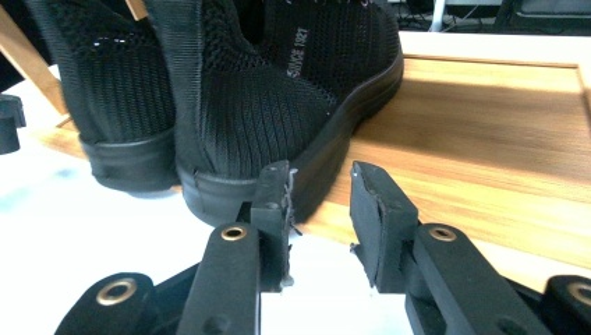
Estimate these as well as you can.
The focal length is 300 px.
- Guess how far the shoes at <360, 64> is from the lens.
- About 20.1 centimetres.
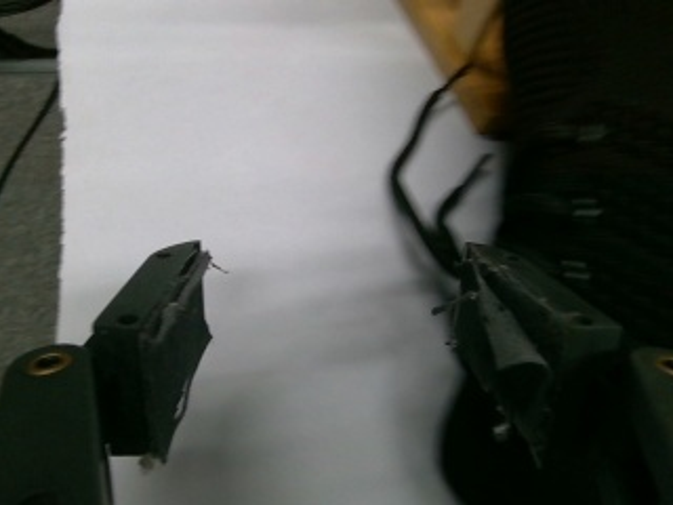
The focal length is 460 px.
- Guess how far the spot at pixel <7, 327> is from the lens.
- About 63.6 centimetres.
